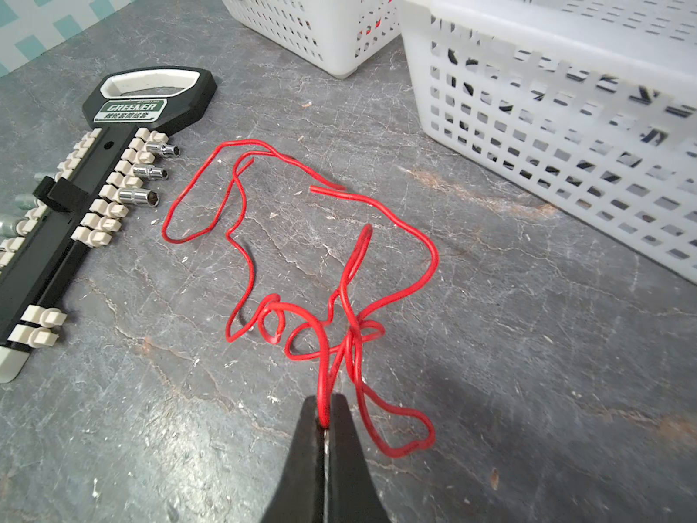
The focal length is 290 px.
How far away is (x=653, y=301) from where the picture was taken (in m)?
0.162

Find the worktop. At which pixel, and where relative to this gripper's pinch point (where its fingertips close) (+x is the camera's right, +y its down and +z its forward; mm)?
(549, 408), offset (101, 17, 50)

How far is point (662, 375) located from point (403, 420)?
11.9 centimetres

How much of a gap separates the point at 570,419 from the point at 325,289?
13.0 cm

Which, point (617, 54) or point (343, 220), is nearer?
point (617, 54)

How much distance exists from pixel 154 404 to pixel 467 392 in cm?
16.7

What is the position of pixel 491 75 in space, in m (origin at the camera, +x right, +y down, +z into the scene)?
(0.064, -0.079, 0.135)

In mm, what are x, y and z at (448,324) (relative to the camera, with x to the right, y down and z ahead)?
(54, 32, 165)

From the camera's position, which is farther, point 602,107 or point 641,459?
point 641,459

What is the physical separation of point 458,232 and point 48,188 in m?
0.294

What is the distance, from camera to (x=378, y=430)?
0.481ft

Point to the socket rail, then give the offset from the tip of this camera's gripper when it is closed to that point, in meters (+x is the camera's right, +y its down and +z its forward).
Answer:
[51, 236], offset (-0.210, -0.064, 0.102)

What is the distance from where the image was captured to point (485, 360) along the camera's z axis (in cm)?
15.6

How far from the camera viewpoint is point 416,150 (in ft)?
0.720

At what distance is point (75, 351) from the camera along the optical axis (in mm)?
175

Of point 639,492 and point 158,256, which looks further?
point 158,256

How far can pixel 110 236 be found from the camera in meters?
0.211

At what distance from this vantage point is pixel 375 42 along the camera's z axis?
0.250 meters

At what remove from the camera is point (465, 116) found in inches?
6.65
